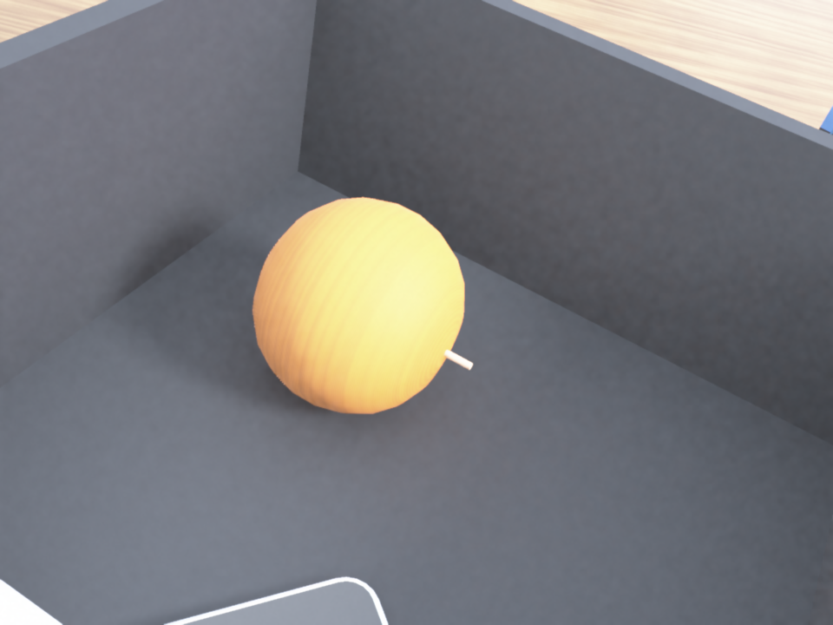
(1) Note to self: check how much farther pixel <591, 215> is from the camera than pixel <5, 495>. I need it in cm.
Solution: 8.3 cm
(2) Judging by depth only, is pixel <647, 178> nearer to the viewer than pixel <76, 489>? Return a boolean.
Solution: false
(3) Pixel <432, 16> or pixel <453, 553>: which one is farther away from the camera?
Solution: pixel <432, 16>
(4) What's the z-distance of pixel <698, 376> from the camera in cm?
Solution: 37.7 cm
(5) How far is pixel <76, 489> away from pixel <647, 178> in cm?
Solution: 23.5 cm
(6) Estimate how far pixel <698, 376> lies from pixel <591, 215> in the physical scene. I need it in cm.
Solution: 8.6 cm
